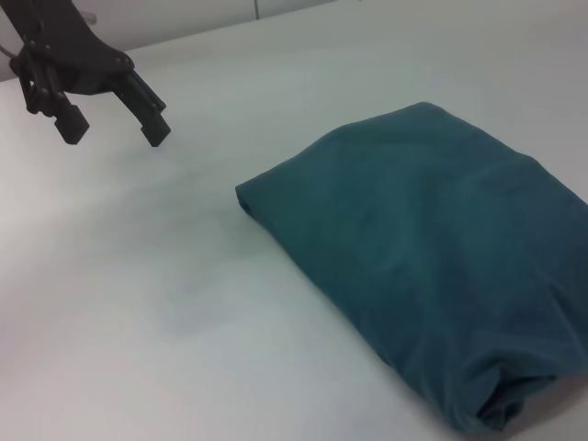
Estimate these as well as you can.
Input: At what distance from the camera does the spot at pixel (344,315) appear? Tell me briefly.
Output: Roughly 396 millimetres from the viewpoint.
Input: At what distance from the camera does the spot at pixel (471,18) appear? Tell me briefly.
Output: Roughly 776 millimetres from the viewpoint.
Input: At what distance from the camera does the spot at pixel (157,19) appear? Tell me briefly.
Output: Roughly 793 millimetres from the viewpoint.
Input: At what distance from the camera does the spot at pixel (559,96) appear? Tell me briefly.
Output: Roughly 578 millimetres from the viewpoint.
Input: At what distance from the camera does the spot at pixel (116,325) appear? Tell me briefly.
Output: Roughly 406 millimetres from the viewpoint.
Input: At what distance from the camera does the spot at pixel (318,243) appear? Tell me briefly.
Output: Roughly 448 millimetres from the viewpoint.
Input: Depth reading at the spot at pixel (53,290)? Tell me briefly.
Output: The spot at pixel (53,290) sits about 441 millimetres away.
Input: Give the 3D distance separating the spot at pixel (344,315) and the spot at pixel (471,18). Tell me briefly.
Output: approx 555 millimetres
